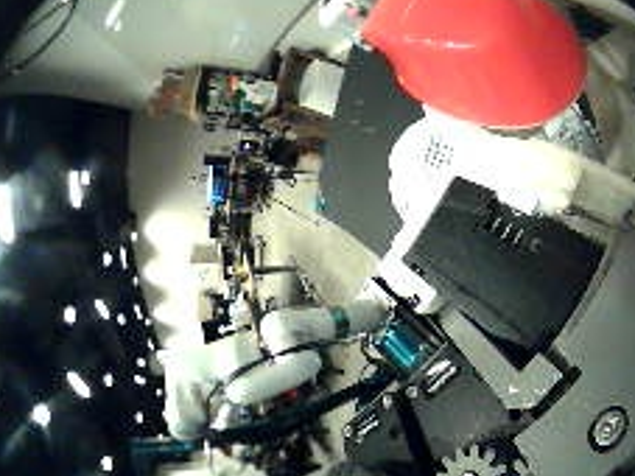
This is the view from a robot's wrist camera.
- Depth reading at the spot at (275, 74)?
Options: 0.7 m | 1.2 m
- 1.2 m
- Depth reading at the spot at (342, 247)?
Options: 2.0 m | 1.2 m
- 2.0 m
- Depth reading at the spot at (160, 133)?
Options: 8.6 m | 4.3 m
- 4.3 m
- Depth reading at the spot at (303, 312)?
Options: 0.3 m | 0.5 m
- 0.5 m
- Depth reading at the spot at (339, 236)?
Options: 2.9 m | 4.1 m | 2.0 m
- 2.0 m
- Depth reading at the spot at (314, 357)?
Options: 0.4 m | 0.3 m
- 0.4 m
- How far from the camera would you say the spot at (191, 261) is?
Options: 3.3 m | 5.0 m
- 5.0 m
